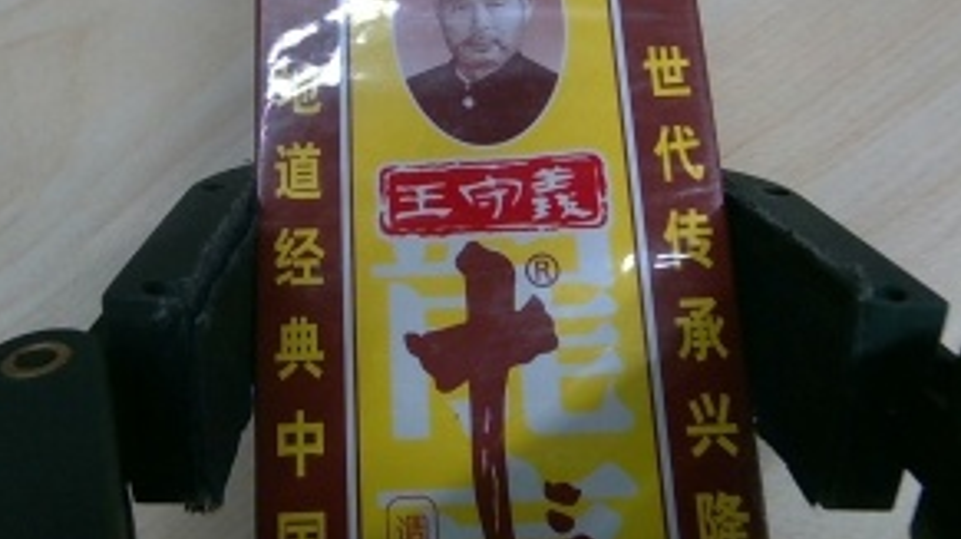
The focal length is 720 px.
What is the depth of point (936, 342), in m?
0.064
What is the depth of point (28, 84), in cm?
13.3
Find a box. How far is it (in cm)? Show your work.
Location: (503, 395)
Edge pixels: (262, 213), (721, 200)
Size in pixels = √((721 − 262)² + (213 − 200)²) = 459 px
True size ≈ 5.2 cm
Distance = focal length × true size / size in pixels = 720 × 5.2 / 459 = 8.2 cm
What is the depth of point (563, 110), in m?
0.082
